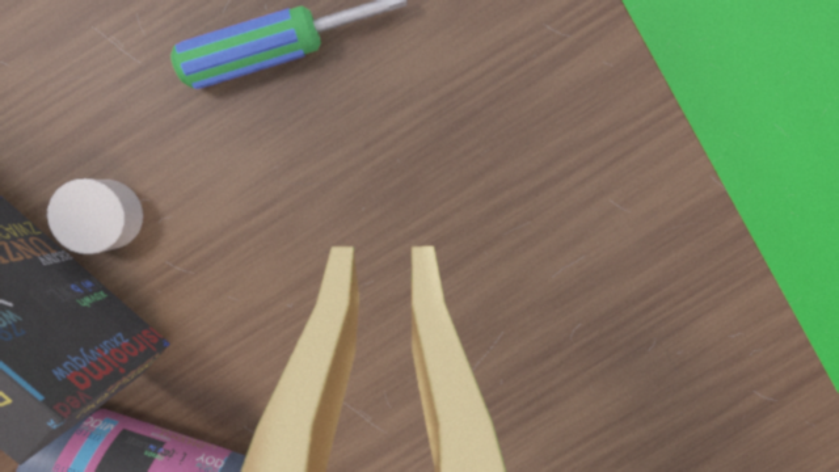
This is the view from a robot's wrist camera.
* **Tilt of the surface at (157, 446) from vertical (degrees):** 15 deg
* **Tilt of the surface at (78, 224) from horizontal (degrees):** 0 deg
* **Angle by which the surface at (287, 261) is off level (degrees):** 0 deg
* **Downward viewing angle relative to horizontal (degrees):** 84 deg
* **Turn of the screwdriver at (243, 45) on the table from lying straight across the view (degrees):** 17 deg
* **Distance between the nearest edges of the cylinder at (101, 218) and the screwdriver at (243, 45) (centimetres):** 6.6 centimetres
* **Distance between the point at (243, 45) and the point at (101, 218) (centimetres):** 11.5 centimetres
